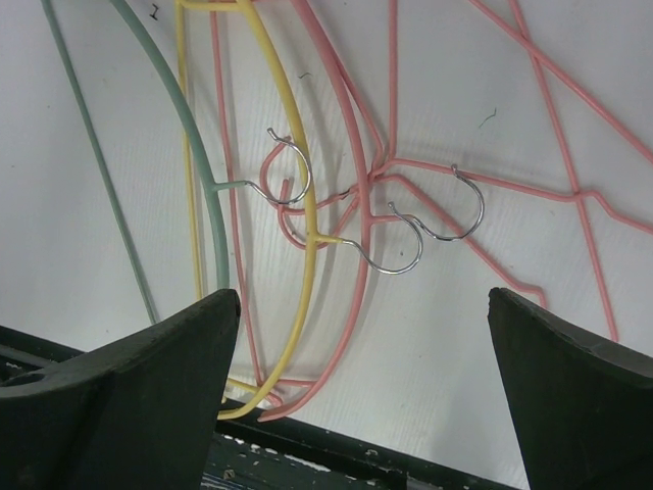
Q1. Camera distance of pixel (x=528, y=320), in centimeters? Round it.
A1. 11 cm

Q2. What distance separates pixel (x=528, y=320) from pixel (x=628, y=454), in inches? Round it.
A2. 2 in

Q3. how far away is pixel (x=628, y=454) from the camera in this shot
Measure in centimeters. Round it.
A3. 7 cm

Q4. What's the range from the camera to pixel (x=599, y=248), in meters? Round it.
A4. 0.31 m

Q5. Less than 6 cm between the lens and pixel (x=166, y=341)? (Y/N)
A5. N

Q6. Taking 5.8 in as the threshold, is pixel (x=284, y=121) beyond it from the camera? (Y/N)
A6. Y

